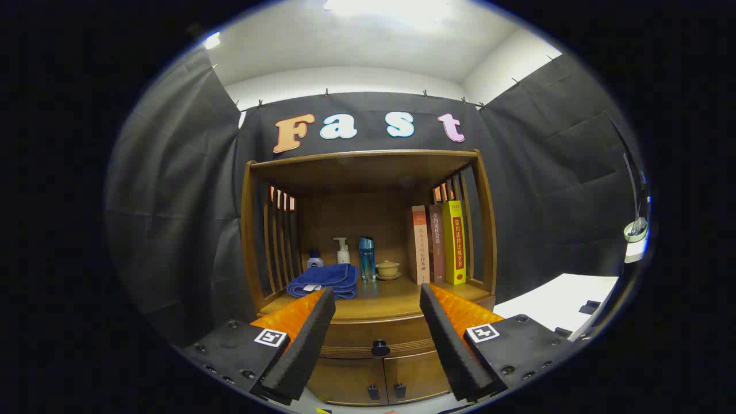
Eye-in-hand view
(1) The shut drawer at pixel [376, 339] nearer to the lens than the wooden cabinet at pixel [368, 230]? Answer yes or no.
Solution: Yes
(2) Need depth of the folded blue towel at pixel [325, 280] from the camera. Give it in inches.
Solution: 18.9 in
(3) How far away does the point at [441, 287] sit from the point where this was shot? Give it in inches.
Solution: 19.2 in
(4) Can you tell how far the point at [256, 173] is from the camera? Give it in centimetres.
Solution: 41.8 cm
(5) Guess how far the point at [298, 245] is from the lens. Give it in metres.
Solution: 0.694 m
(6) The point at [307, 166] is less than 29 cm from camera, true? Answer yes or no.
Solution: No
